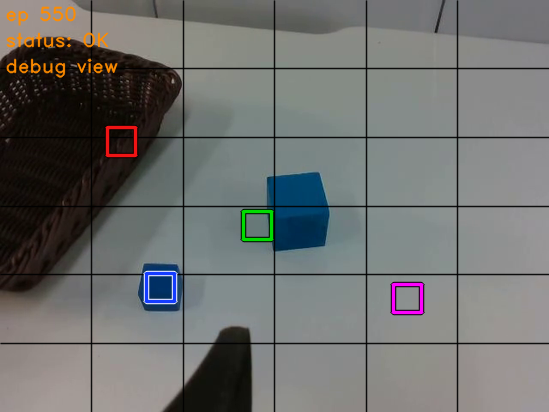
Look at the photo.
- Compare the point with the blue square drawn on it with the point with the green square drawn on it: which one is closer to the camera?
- The point with the blue square drawn on it
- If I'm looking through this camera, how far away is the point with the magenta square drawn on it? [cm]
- 45.0 centimetres
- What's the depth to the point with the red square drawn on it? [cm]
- 48.5 centimetres
